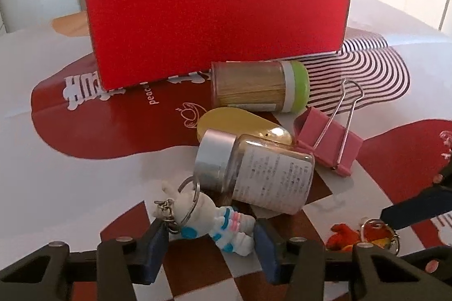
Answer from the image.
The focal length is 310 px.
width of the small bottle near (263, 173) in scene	38 mm
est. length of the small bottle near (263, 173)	67 mm
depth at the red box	237 mm
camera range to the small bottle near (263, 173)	167 mm
